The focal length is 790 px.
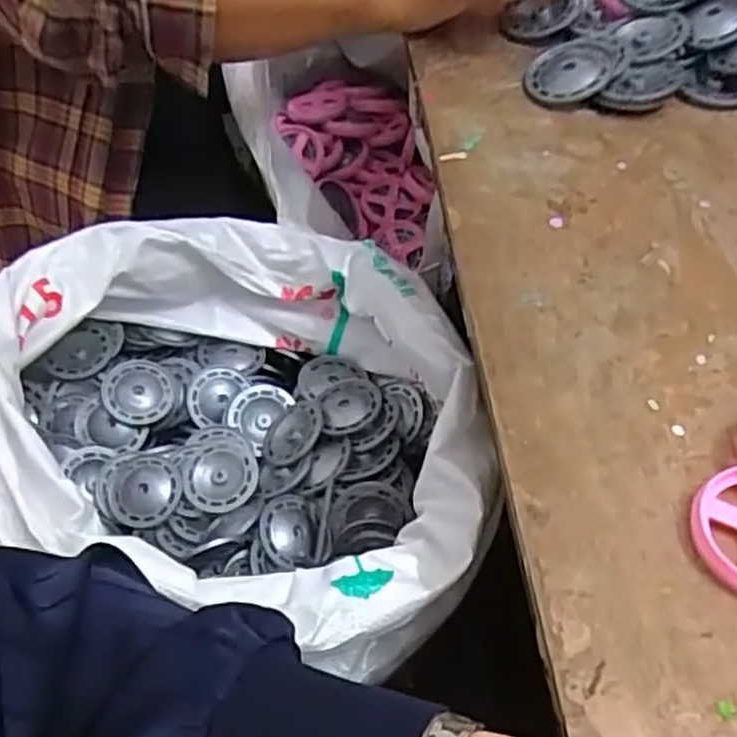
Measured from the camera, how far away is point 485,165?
1.704 ft

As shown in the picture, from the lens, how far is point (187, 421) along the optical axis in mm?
633

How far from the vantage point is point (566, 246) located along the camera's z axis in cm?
47.1

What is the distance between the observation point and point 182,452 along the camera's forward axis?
0.602 m

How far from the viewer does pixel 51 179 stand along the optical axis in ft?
2.398

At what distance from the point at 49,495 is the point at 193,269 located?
26.1 cm

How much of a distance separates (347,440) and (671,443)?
26.3 cm

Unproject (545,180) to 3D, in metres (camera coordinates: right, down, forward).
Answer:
(0.109, -0.115, 0.509)

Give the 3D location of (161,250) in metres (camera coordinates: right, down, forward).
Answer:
(-0.164, -0.091, 0.626)

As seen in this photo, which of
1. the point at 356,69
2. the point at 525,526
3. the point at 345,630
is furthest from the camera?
the point at 356,69

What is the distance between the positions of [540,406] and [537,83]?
0.904 ft

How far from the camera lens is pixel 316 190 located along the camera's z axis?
0.774 metres

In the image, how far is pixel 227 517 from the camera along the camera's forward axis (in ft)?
1.853

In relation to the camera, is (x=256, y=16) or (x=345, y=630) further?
(x=256, y=16)

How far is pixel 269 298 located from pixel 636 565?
40.8 cm

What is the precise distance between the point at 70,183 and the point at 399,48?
0.389 metres

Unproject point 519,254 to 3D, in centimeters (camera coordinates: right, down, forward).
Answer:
(8.7, -6.4, 47.1)

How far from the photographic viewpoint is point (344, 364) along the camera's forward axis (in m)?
0.658

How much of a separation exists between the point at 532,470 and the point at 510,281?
12.7 cm

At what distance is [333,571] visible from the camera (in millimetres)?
415

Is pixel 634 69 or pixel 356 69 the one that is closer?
pixel 634 69

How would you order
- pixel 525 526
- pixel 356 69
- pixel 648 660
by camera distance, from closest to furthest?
pixel 648 660 < pixel 525 526 < pixel 356 69

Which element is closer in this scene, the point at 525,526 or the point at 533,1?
the point at 525,526
